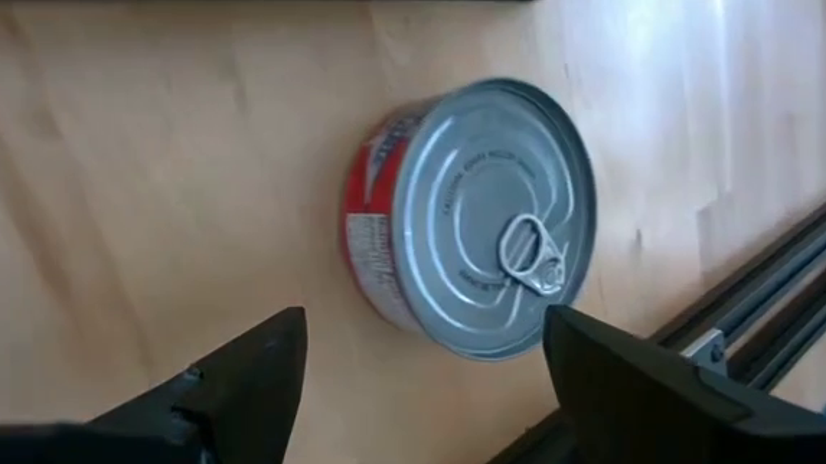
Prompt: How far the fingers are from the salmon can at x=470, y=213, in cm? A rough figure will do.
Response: 5

